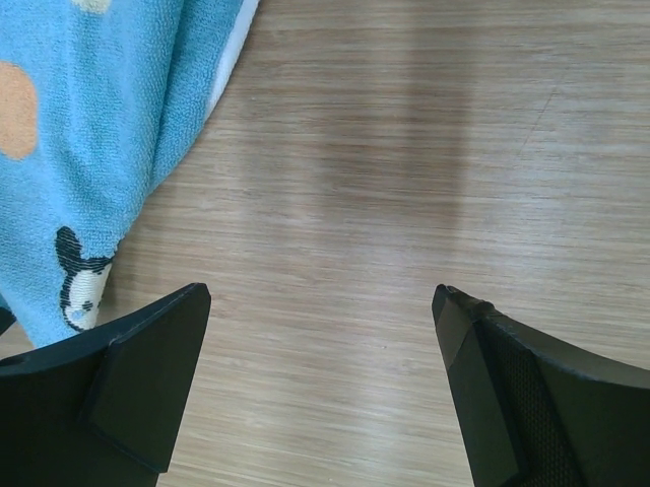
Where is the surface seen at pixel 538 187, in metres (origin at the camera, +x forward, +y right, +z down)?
(0.163, 0.088, -0.023)

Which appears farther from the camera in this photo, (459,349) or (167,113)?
(167,113)

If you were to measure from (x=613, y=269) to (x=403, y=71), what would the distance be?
12.4 cm

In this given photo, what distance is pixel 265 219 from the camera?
196mm

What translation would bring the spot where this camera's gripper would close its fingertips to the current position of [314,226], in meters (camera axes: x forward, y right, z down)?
(0.043, -0.003, -0.026)

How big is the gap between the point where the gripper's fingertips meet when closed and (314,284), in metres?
0.06

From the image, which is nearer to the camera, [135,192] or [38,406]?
[38,406]

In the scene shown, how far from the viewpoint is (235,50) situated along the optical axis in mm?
163

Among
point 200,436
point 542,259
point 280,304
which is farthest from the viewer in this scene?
point 200,436

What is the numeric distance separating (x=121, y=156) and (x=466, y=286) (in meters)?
0.17

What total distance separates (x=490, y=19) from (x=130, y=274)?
0.22m

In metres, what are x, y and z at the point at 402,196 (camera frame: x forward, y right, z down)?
(0.177, 0.034, -0.021)

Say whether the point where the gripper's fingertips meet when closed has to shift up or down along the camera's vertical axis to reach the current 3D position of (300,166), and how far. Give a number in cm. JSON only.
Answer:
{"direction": "up", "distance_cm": 5.3}

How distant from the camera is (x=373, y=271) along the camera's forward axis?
0.641 ft

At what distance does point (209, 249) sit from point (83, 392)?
0.14 meters

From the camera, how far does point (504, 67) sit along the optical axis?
0.486ft

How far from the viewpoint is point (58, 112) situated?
0.18m

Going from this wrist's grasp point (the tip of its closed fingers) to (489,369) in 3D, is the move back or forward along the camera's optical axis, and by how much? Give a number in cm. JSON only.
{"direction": "back", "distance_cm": 4.9}

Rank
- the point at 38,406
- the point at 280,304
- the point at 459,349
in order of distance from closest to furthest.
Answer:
1. the point at 38,406
2. the point at 459,349
3. the point at 280,304

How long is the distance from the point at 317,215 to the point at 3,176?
0.575 ft

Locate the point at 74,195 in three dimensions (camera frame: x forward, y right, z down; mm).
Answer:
(181, -116, -22)

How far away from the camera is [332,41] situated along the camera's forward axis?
0.16m

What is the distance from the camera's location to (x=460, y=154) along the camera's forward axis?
164mm

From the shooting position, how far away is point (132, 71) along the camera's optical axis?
0.16 meters

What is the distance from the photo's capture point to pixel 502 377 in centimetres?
9.2

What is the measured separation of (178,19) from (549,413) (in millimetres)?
177
